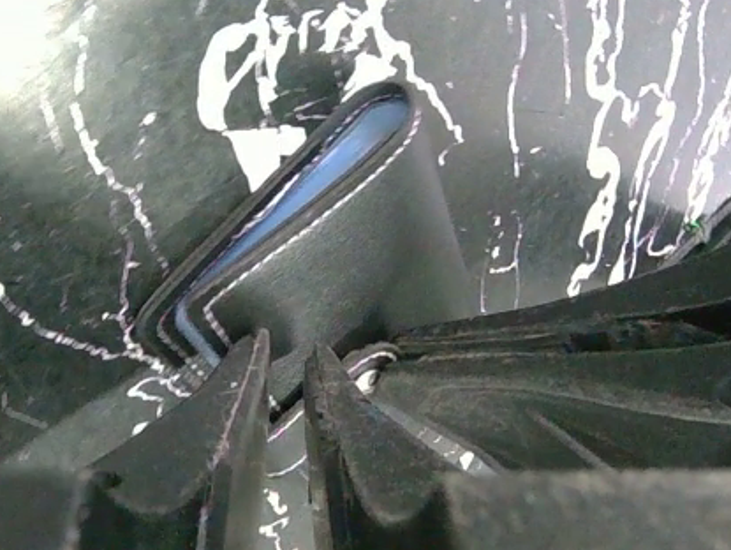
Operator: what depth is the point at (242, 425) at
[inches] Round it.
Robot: 4 inches
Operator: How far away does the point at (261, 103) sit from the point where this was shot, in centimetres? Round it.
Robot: 14 centimetres
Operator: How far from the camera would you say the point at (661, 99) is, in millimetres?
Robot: 285 millimetres
